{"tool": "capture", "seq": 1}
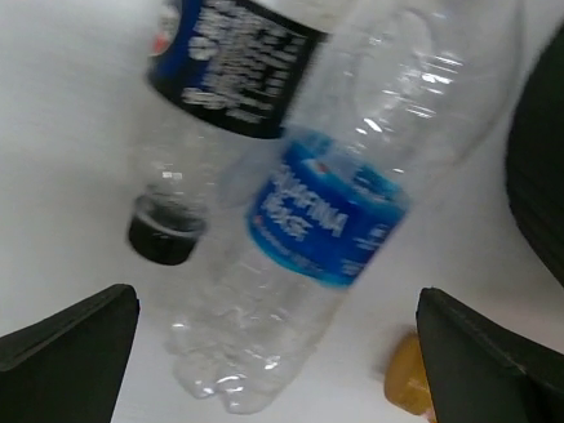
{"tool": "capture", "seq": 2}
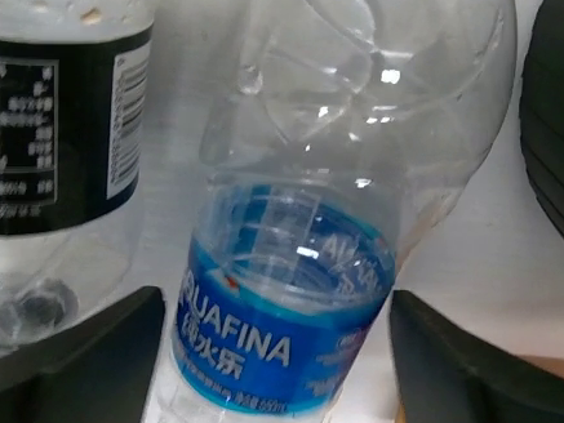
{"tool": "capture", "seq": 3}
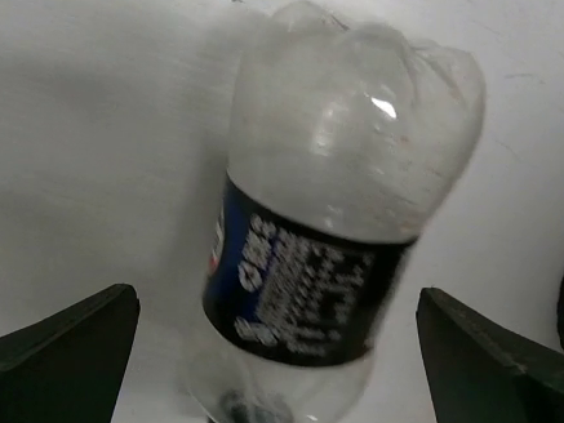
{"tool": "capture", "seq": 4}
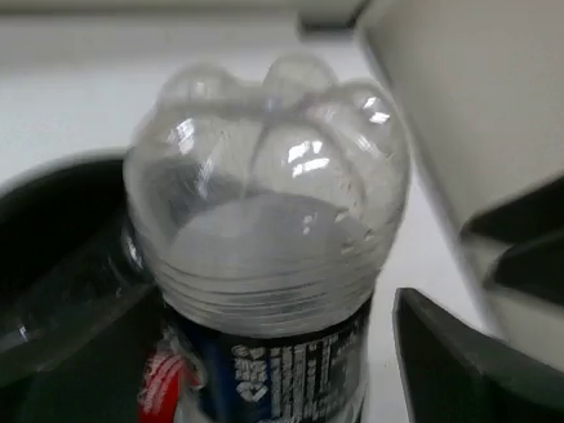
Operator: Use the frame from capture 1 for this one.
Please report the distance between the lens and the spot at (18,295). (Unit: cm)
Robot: 25.8
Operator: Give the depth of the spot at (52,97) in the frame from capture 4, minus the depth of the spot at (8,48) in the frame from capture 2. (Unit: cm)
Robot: 49.5
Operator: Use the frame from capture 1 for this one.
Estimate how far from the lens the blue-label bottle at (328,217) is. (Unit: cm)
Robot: 18.6
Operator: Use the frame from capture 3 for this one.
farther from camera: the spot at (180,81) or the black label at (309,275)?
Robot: spot at (180,81)
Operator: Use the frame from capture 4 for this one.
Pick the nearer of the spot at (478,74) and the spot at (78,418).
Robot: spot at (78,418)
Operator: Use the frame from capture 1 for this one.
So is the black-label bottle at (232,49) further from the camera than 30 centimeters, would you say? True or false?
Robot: false
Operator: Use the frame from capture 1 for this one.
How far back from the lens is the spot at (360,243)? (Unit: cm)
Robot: 19.1
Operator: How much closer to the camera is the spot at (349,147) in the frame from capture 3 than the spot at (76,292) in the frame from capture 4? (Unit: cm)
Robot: 20.3
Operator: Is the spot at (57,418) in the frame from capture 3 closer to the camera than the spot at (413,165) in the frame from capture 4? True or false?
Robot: true
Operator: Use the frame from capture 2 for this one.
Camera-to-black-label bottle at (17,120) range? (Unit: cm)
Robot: 9.0
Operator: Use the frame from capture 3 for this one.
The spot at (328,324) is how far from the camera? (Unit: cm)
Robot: 12.4
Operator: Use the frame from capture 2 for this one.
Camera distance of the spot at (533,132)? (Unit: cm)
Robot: 15.2
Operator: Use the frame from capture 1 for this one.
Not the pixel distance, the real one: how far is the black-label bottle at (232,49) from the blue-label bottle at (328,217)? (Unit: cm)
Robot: 6.7
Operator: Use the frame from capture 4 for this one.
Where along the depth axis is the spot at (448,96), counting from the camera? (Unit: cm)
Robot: 79.2
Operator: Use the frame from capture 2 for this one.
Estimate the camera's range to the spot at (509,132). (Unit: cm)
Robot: 16.3
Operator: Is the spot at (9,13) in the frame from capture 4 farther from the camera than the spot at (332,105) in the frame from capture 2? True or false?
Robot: true
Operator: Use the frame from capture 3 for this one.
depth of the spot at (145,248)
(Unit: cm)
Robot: 17.2
